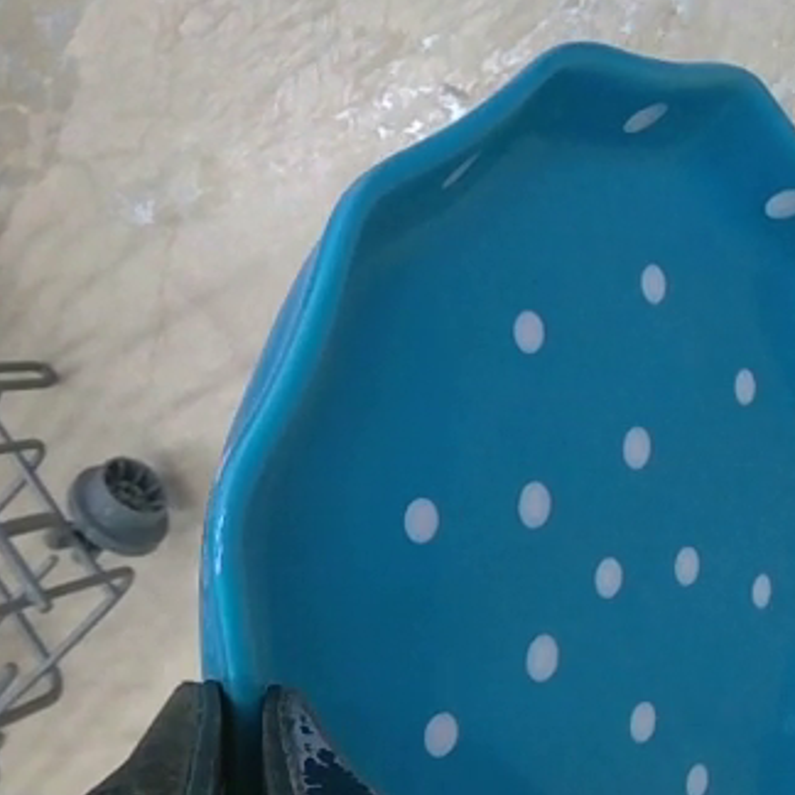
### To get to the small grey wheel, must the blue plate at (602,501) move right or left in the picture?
left

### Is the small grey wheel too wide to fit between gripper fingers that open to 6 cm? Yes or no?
no

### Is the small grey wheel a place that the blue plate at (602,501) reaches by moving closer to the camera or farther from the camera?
farther

